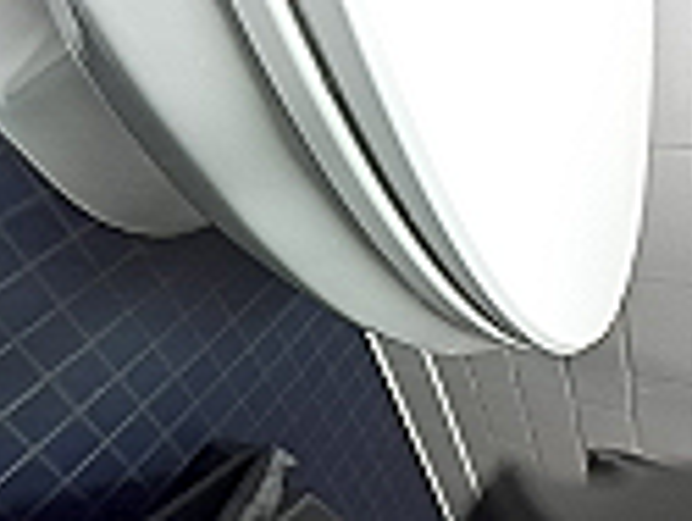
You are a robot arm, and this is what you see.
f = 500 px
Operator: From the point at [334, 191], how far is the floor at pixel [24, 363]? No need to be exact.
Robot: 45 cm
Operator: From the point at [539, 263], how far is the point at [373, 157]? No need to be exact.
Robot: 11 cm
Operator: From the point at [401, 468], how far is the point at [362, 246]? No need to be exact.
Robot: 89 cm
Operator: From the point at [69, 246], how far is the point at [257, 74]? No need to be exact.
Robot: 44 cm
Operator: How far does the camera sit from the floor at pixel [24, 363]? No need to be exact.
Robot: 48 cm
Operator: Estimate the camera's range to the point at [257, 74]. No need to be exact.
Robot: 16 cm
